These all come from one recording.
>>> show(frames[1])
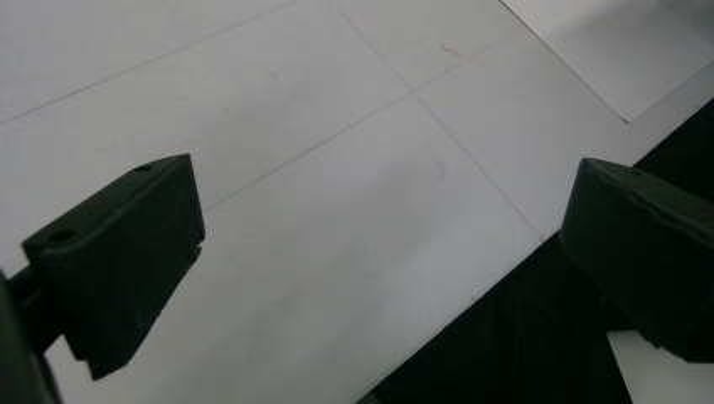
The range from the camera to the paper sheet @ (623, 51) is 241mm.
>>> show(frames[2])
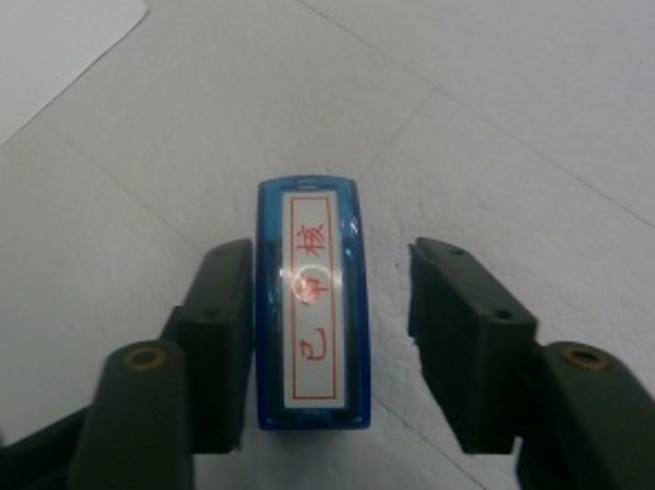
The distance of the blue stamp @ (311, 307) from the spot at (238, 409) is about 20mm.
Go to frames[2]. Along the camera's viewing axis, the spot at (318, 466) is 128mm out.
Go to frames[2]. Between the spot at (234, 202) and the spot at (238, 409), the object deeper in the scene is the spot at (234, 202).
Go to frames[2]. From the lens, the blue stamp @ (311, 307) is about 82mm away.
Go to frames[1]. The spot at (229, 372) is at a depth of 147mm.
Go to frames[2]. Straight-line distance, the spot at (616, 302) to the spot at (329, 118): 102mm.
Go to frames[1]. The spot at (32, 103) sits 179mm from the camera.
